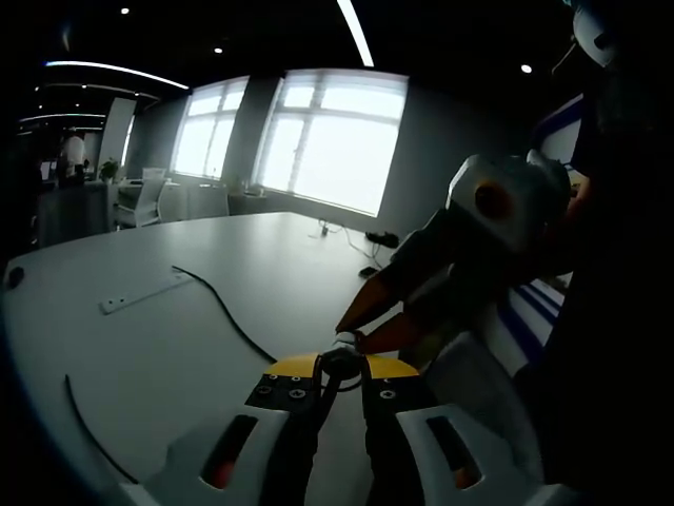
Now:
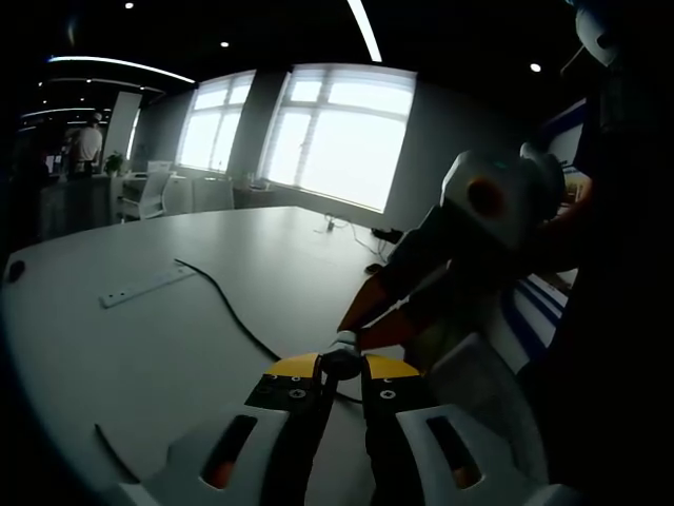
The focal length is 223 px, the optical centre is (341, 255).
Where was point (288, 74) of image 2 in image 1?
[281, 80]
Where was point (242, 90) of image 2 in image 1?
[236, 96]
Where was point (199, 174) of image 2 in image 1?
[194, 181]
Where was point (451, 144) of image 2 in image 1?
[443, 147]
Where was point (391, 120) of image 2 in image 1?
[383, 124]
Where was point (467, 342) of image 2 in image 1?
[458, 341]
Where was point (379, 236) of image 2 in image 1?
[373, 240]
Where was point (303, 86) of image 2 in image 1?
[296, 92]
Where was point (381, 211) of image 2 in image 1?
[375, 215]
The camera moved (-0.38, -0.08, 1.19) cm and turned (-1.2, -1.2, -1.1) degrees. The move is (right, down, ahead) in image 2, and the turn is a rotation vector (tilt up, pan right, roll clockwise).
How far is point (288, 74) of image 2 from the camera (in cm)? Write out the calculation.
Match in image 1: (281, 80)
Lens distortion: too large to triangulate
Depth by eye ≈ 242.5 cm
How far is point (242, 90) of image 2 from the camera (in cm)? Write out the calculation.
Match in image 1: (236, 96)
Lens distortion: too large to triangulate
Depth by eye ≈ 274.5 cm
